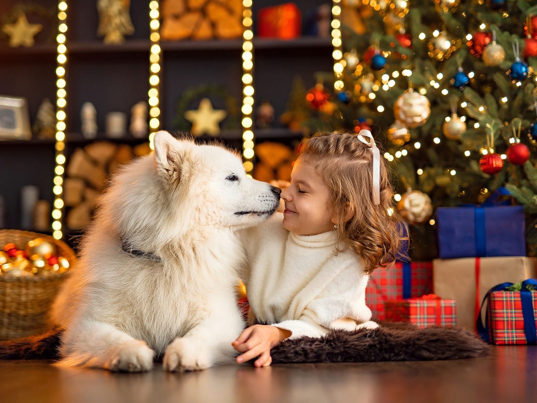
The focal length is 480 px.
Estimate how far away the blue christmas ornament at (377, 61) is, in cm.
282.0
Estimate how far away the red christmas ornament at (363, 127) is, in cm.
294.9
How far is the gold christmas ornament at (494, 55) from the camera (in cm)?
245.5
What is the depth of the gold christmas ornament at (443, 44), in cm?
277.0
